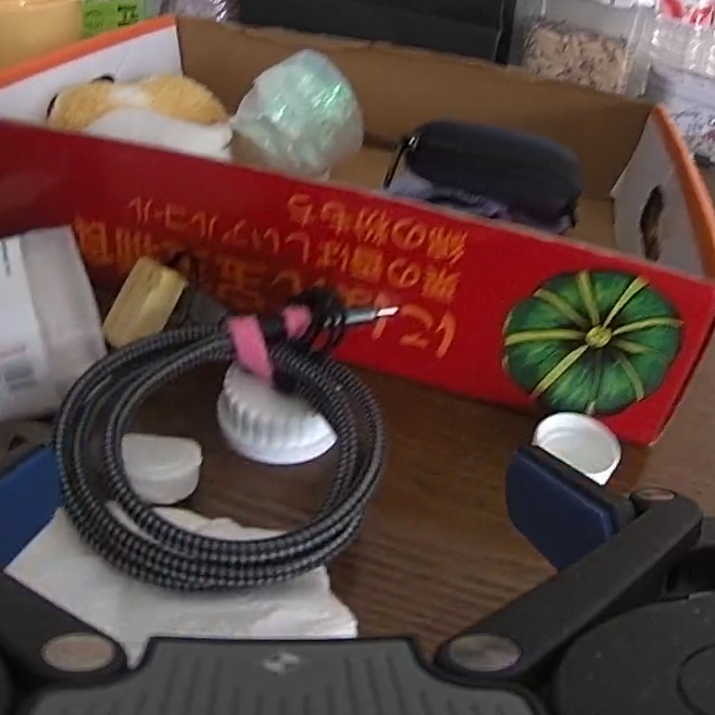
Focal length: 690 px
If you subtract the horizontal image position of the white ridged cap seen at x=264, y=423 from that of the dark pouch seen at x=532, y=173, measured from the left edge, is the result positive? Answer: yes
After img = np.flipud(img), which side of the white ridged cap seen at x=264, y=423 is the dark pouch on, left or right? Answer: right
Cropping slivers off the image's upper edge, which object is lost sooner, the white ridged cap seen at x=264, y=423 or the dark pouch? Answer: the dark pouch
